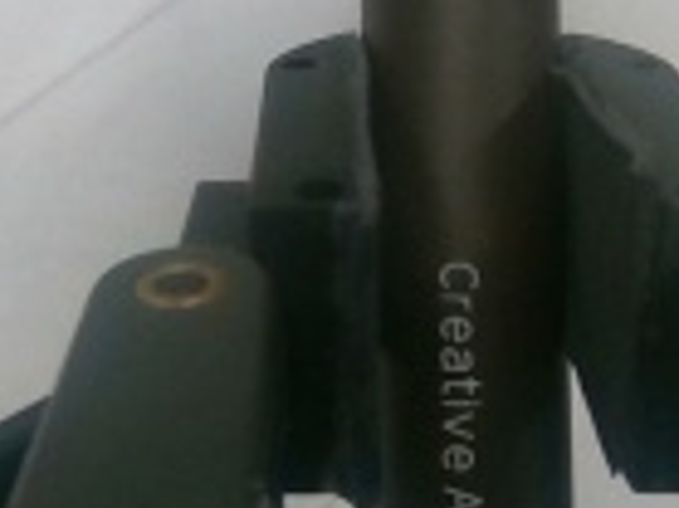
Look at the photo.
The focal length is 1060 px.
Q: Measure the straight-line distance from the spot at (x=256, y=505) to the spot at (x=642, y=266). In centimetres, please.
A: 3.7 centimetres
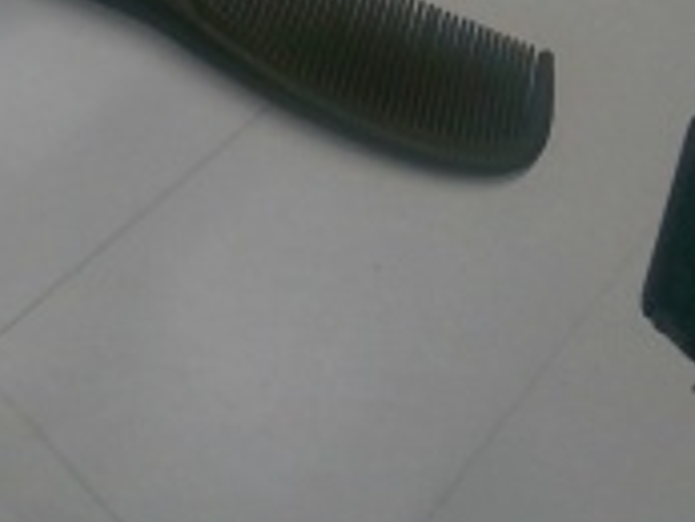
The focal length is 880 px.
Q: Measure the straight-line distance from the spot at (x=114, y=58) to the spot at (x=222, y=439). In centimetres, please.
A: 9.6 centimetres
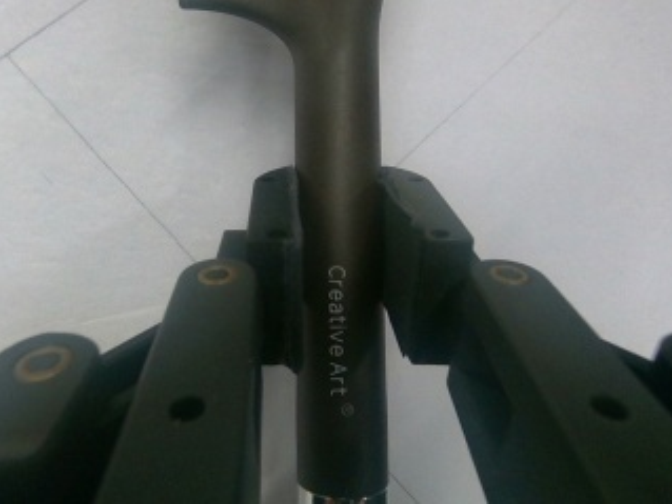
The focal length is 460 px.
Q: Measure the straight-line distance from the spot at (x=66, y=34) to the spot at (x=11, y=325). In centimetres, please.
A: 8.0 centimetres
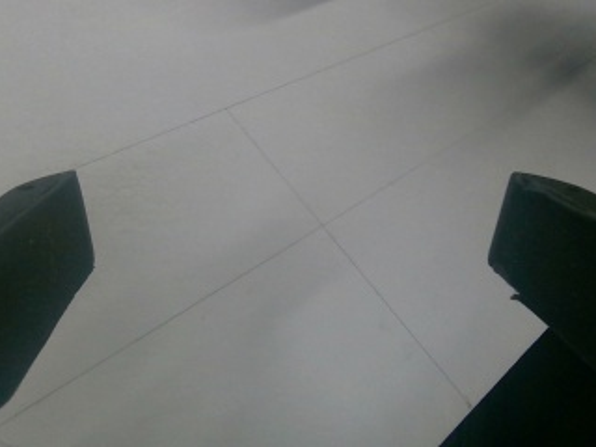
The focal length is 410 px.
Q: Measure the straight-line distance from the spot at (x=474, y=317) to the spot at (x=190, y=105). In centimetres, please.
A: 19.3 centimetres
